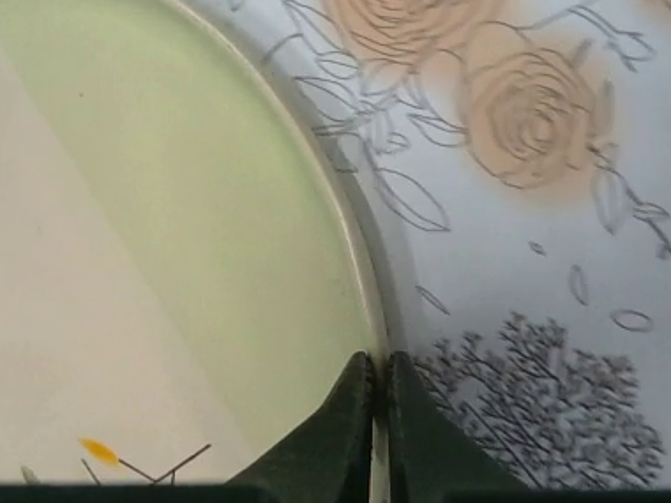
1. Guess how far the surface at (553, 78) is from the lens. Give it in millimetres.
approximately 133 millimetres
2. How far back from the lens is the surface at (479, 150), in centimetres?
approximately 14.2 centimetres
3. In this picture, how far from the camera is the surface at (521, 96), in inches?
approximately 5.4 inches
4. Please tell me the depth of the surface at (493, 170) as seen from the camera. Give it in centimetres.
approximately 14.1 centimetres
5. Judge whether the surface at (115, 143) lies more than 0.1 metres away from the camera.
yes
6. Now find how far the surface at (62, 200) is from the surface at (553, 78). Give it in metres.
approximately 0.135 metres
